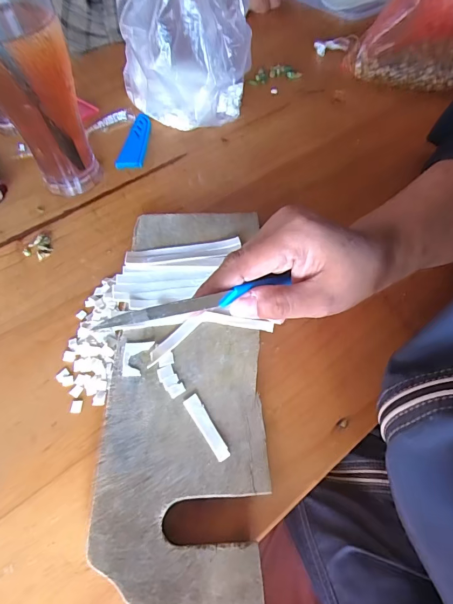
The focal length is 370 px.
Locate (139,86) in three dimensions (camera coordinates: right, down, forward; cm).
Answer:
(-9.7, -23.9, 40.8)

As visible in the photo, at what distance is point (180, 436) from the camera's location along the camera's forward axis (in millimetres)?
222

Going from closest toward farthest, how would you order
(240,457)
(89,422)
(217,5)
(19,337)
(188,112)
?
(240,457), (89,422), (19,337), (217,5), (188,112)

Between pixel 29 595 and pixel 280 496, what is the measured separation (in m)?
0.142

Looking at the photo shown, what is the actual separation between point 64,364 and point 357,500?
24.9cm

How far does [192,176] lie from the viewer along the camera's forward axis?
36.3cm

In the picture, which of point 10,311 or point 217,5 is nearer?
point 10,311

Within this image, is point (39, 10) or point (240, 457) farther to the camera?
point (39, 10)

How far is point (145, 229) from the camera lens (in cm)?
30.8

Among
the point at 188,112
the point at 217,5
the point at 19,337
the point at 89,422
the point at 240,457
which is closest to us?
the point at 240,457

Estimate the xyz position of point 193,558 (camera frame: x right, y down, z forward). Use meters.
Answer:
(-0.017, 0.131, 0.188)

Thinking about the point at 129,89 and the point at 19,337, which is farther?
the point at 129,89

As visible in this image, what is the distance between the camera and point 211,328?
0.261 m

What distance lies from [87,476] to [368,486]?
0.716 ft

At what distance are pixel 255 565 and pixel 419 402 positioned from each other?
11.6 centimetres

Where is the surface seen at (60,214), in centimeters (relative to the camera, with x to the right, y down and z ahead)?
(-15.5, -8.1, 34.3)

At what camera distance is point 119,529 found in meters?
0.195

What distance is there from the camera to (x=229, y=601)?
0.178 metres

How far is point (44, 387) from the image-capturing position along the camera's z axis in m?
0.254

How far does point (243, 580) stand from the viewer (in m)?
0.183

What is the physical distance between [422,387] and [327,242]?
0.093 metres

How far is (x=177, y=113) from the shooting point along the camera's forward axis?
1.328 ft

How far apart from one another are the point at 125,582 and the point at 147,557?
1.4cm
